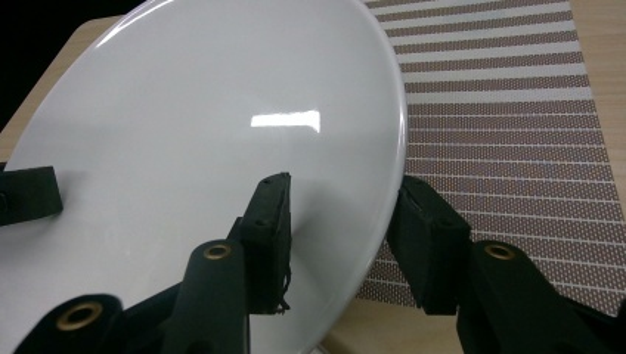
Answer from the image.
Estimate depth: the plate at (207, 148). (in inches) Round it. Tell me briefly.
Seen from the camera, the plate at (207, 148) lies at a depth of 6 in.
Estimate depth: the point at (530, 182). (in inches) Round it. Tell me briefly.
Seen from the camera, the point at (530, 182) lies at a depth of 8 in.
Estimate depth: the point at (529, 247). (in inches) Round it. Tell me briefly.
Seen from the camera, the point at (529, 247) lies at a depth of 7 in.
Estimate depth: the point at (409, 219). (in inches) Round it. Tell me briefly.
Seen from the camera, the point at (409, 219) lies at a depth of 3 in.
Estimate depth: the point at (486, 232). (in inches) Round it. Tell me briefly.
Seen from the camera, the point at (486, 232) lies at a depth of 8 in.
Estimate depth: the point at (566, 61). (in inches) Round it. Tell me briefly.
Seen from the camera, the point at (566, 61) lies at a depth of 9 in.
